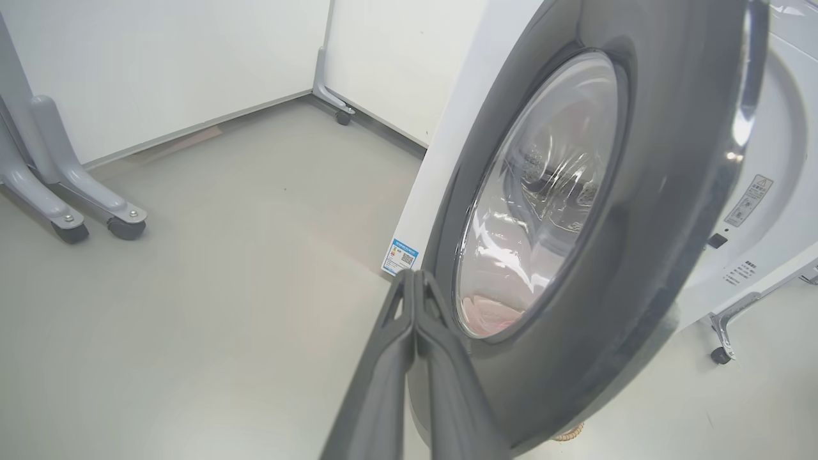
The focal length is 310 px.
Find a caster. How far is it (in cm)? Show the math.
Position in the image: (126, 230)
Endpoints: (107, 226), (142, 231)
Apparent size = sqrt((142 - 107)**2 + (231 - 226)**2) = 35 px
Real size ~ 6.6 cm
Distance from the camera = focal length * real size / apparent size = 310 * 6.6 / 35 = 58.5 cm
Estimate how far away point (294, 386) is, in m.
0.523
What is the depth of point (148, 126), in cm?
73.7
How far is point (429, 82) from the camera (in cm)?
107.4
